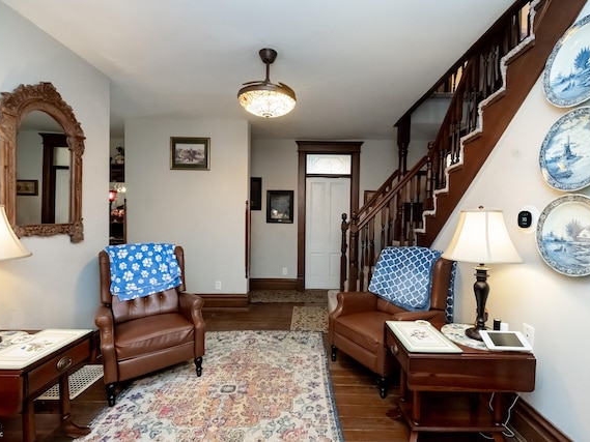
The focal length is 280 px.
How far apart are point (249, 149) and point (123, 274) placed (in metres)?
2.39

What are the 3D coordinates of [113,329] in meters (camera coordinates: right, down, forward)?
(-1.34, 0.81, 2.12)

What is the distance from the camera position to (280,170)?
499 cm

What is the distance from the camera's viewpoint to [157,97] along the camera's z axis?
322 cm

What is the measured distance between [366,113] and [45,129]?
322cm

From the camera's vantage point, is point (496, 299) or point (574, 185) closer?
point (574, 185)

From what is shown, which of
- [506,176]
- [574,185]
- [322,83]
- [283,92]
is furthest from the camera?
[322,83]

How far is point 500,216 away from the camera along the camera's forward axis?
1.61 meters

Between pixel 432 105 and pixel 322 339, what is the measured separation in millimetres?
3464

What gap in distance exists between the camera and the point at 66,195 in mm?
2354

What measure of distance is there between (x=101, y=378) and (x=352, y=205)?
13.1 feet

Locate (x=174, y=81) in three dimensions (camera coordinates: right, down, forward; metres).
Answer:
(-1.18, -1.38, 2.81)

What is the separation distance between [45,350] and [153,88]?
2554 mm

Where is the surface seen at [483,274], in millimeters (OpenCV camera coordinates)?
(1137, 325, 1656)

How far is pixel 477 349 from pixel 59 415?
2441 mm

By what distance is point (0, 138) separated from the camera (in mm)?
1795

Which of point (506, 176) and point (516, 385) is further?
point (506, 176)

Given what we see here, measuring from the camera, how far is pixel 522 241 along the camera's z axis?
168 cm

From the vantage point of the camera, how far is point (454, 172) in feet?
7.93

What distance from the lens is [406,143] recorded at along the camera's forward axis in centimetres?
390

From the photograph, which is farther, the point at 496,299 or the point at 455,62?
the point at 455,62

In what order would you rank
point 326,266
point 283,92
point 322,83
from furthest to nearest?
1. point 326,266
2. point 322,83
3. point 283,92

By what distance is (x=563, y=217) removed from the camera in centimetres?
139
